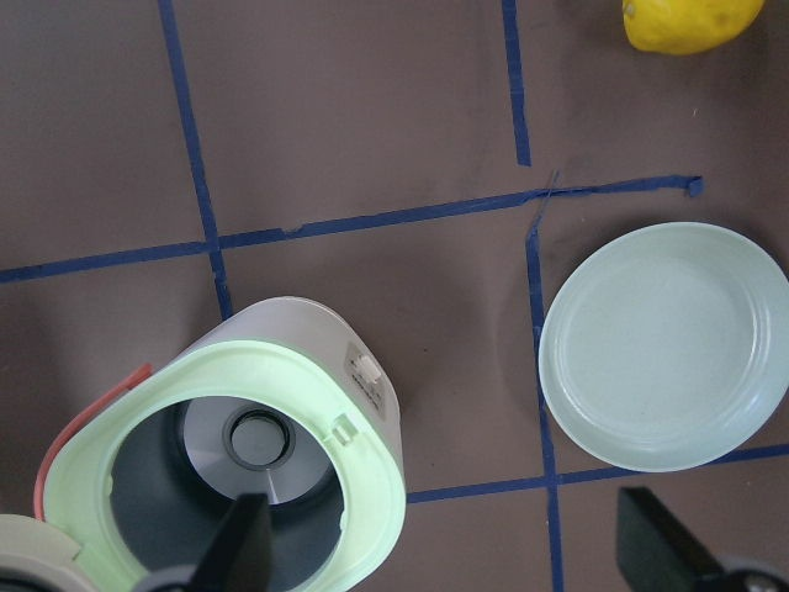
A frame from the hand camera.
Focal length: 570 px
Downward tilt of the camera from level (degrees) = 77
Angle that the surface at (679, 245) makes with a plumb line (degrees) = 69
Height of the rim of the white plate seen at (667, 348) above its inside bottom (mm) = 14
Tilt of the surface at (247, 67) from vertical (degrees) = 90
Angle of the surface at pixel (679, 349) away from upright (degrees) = 89
